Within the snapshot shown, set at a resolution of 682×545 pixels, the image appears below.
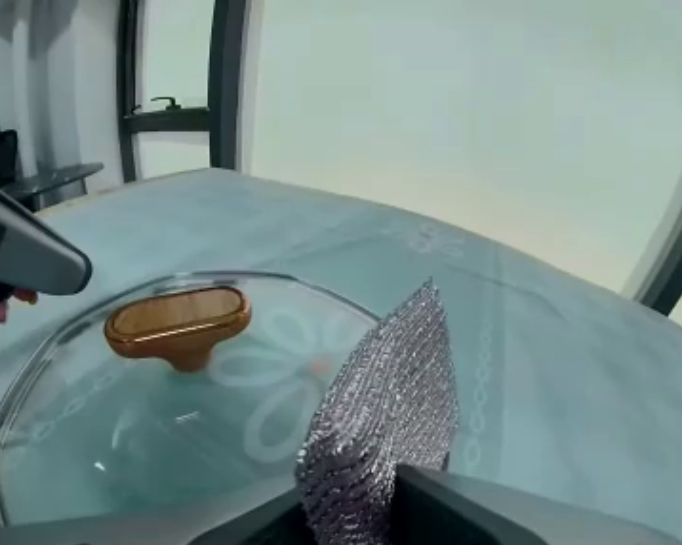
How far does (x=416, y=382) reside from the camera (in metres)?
0.104

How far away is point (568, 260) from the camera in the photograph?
2.494 feet

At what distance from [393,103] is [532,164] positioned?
1.543 ft

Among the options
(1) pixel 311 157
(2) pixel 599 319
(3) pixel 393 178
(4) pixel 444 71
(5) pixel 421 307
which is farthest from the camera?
(1) pixel 311 157

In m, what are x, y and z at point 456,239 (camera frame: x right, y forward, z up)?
(0.216, 0.522, 0.068)

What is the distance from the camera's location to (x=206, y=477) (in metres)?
0.124

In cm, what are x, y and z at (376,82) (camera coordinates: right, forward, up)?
(10.4, 88.8, 62.9)

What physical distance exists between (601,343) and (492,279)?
175 millimetres

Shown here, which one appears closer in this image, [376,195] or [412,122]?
[412,122]

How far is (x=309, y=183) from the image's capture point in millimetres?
1148

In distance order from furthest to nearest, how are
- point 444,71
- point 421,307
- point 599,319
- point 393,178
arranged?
point 393,178
point 444,71
point 599,319
point 421,307

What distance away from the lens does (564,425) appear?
0.167m

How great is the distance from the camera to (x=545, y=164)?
28.39 inches

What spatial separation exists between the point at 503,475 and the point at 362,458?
14.3 centimetres

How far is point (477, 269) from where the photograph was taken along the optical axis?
0.411 m

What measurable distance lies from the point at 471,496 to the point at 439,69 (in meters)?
1.028

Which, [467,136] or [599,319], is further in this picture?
[467,136]

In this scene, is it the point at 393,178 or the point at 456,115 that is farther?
the point at 393,178

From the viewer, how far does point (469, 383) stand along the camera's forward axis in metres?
0.203

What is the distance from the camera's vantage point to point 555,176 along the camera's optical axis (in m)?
0.715

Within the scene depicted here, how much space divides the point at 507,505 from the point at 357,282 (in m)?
0.277

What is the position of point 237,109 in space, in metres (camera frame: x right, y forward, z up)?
(-0.442, 1.159, 0.700)

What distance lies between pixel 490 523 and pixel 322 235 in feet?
1.361
